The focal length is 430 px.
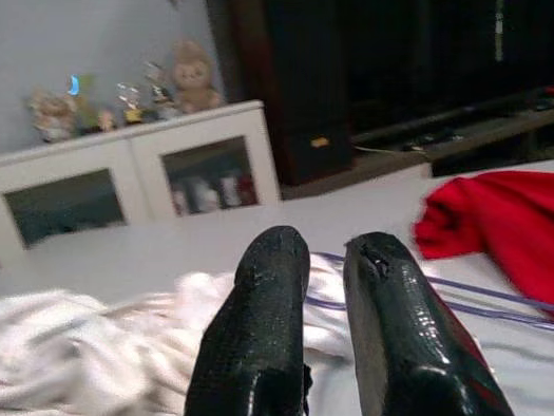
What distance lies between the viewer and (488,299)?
1.261 feet

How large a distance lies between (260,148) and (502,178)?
2.689ft

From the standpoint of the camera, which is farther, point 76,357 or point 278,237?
point 76,357

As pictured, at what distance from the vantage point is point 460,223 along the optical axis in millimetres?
511

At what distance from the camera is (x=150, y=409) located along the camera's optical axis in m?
0.316

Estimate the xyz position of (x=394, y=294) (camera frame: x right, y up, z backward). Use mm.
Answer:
(19, -14, -70)

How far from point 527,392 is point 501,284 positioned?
5.99 inches

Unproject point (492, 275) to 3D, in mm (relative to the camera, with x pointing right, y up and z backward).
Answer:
(220, -68, -427)

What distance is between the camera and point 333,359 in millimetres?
330

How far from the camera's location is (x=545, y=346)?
0.307m

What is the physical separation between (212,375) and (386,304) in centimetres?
2.9

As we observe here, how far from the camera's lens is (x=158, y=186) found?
1.196 metres

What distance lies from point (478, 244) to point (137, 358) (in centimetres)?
38.0

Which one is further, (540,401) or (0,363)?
(0,363)

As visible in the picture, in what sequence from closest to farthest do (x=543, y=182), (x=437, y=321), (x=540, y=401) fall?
(x=437, y=321), (x=540, y=401), (x=543, y=182)

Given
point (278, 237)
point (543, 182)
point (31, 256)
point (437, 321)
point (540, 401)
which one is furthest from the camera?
point (31, 256)

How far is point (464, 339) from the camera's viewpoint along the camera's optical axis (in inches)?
2.49

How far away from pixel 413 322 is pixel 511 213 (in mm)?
455

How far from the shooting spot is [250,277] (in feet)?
0.249

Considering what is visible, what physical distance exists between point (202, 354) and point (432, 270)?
1.440ft

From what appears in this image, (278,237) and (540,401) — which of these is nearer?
(278,237)

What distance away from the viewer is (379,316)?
6.8cm

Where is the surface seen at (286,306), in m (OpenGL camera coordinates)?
(0.002, -0.016, -0.068)
